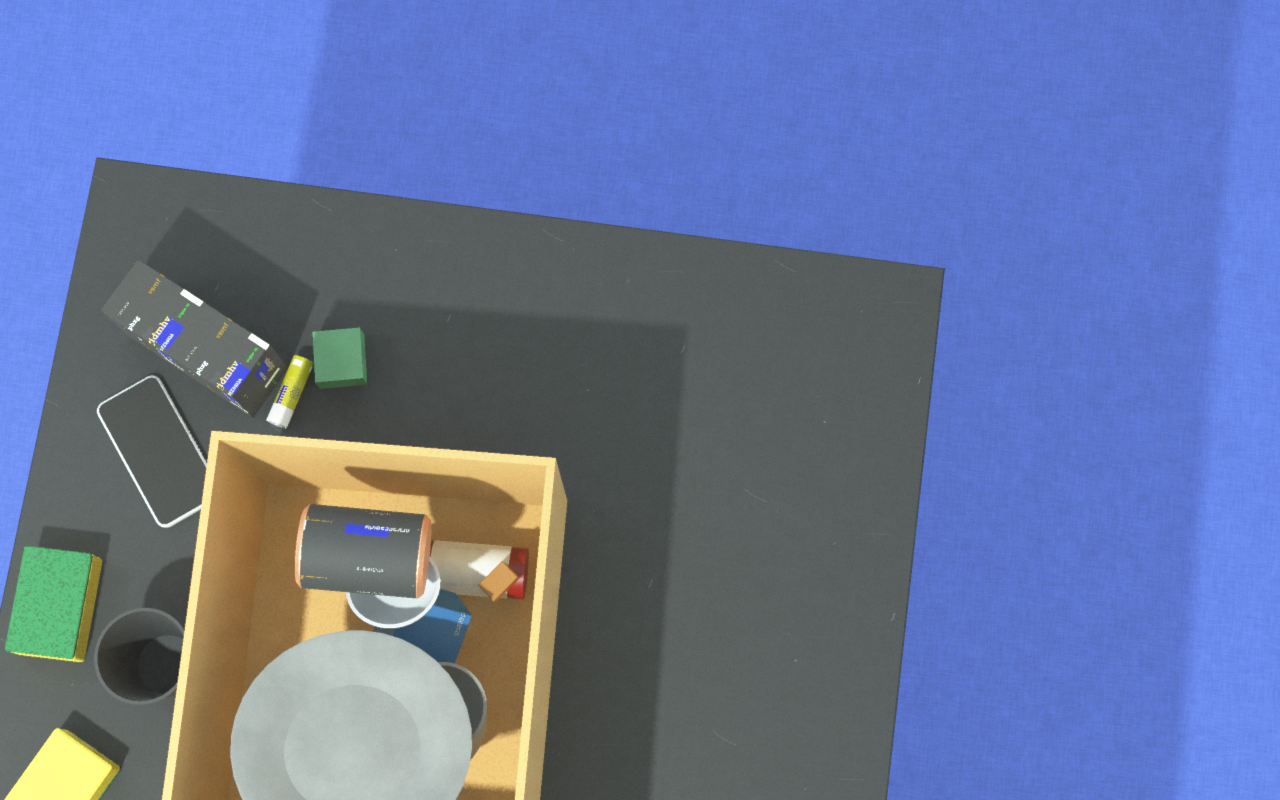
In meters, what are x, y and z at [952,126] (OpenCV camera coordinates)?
(0.463, -0.405, 2.822)

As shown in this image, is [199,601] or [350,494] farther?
[350,494]

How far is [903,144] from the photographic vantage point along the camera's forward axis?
2.816 metres

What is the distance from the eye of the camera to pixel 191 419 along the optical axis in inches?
74.07

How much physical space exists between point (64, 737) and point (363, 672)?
1.055ft

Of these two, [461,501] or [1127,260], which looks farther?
[1127,260]

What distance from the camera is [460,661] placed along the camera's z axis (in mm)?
1824

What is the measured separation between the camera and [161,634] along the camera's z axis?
182.6 centimetres

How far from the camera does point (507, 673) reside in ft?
5.974

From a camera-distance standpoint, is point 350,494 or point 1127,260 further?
point 1127,260

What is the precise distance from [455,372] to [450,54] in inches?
42.79

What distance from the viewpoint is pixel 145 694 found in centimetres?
178.6

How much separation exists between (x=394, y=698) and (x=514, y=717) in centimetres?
17.7

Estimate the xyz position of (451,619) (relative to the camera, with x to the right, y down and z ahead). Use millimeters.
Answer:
(-171, 199, 1727)

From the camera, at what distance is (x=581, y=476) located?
1.865 meters

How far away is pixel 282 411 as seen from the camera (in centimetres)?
186.1

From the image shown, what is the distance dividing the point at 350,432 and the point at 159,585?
235 mm

